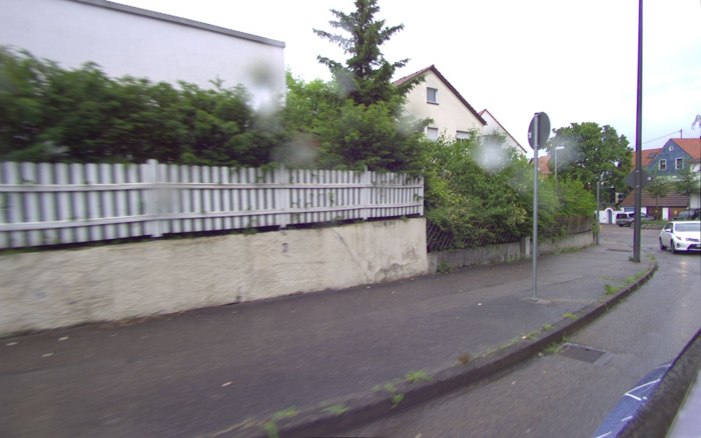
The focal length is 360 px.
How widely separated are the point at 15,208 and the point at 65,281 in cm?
87

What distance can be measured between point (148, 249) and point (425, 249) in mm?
5607

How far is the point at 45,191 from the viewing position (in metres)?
3.90

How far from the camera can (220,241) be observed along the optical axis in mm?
5059

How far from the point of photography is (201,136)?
523 centimetres

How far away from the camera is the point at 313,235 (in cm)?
603

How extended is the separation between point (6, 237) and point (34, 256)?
313mm

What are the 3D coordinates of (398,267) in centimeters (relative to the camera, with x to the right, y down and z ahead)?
(107, 104, 741)

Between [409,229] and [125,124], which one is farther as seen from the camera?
[409,229]

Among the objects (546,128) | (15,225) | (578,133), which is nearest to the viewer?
(15,225)

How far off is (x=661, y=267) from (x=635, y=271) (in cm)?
329

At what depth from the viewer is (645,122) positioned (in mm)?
11806

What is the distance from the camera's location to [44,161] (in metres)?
4.07

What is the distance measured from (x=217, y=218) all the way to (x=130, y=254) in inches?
44.6

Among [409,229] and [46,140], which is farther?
[409,229]

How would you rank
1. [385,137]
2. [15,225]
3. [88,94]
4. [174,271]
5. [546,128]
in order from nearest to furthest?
1. [15,225]
2. [88,94]
3. [174,271]
4. [546,128]
5. [385,137]

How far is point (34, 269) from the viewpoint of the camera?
3793 mm

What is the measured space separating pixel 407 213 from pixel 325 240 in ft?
8.58

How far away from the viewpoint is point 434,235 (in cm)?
872

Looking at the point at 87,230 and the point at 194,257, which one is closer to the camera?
the point at 87,230

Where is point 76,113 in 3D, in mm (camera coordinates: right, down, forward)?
(-3002, -1090, 4047)

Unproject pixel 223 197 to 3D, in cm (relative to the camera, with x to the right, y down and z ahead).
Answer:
(-173, -24, 515)

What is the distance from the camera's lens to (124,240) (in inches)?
176
